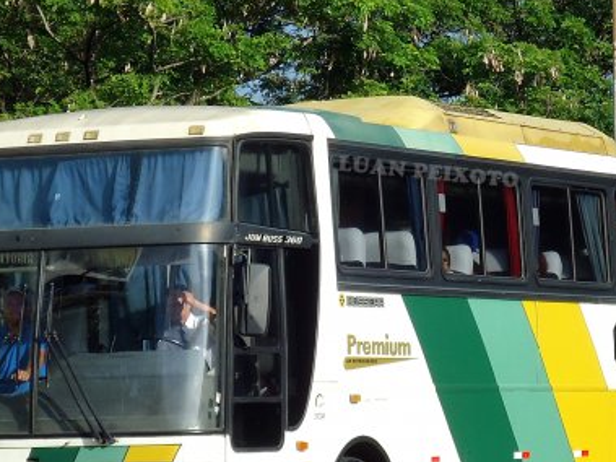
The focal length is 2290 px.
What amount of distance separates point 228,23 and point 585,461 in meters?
17.4

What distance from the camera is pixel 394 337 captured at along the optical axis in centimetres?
1605

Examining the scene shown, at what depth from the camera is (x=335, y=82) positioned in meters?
37.2

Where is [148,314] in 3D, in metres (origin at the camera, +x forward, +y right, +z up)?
(14.45, -1.00, -0.53)

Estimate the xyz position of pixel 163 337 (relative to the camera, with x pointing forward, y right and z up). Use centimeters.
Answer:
(1438, -91, -67)

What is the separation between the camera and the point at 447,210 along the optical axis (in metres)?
16.9

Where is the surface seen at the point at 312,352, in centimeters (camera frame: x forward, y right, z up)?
(1509, 3, -80)

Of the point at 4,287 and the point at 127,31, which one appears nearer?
the point at 4,287

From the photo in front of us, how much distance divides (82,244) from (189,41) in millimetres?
18156

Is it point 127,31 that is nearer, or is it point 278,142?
point 278,142

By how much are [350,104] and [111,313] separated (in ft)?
15.2

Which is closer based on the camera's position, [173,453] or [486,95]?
[173,453]

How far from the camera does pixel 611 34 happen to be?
4438 cm

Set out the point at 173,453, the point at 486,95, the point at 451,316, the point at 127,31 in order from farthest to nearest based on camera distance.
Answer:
the point at 486,95 → the point at 127,31 → the point at 451,316 → the point at 173,453

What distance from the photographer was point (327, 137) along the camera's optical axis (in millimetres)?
15634

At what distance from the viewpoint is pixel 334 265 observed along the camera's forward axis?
50.4ft

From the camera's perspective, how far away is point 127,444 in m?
14.3

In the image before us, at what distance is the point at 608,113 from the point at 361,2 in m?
7.50

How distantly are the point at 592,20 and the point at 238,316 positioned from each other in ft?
104

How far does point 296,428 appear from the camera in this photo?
1487 centimetres

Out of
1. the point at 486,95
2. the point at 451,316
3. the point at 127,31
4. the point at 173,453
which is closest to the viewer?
the point at 173,453

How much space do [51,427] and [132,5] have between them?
59.1 ft

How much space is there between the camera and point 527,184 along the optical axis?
1812 cm
